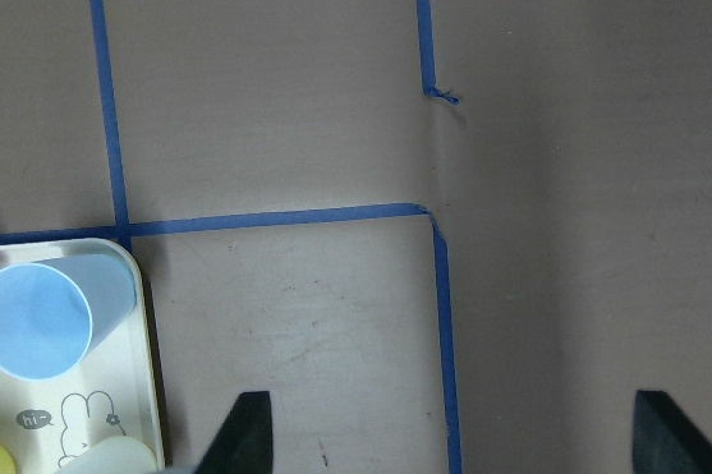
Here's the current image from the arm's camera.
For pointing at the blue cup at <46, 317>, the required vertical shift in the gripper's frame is down.
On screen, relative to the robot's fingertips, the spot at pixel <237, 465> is lower.
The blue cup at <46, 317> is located 39.0 centimetres from the end effector's fingertips.
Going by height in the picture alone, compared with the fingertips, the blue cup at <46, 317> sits higher.
